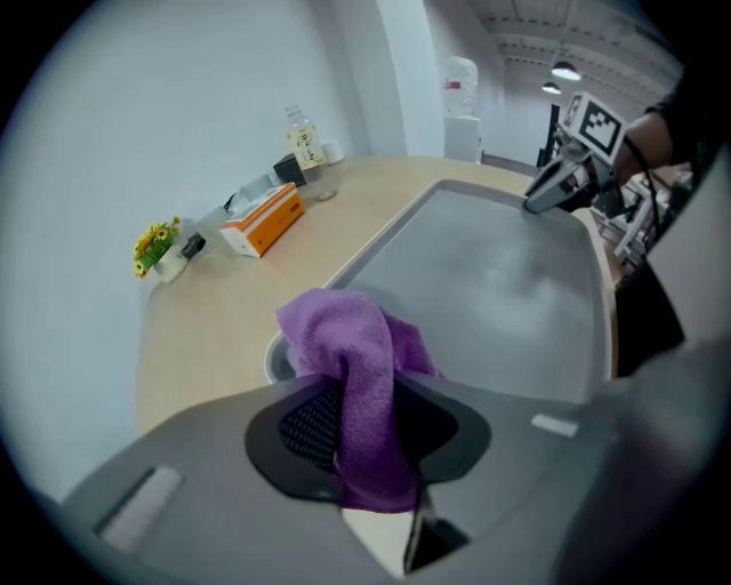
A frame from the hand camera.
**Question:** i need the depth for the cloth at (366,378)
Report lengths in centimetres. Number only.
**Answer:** 7.8

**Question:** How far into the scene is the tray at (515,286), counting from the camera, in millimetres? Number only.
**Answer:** 138

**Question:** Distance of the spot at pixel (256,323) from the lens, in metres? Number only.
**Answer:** 0.195

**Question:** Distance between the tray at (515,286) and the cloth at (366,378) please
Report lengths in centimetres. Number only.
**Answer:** 16.7

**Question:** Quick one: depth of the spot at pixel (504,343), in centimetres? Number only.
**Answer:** 11.4

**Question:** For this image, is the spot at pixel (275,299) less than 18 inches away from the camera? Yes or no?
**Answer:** yes

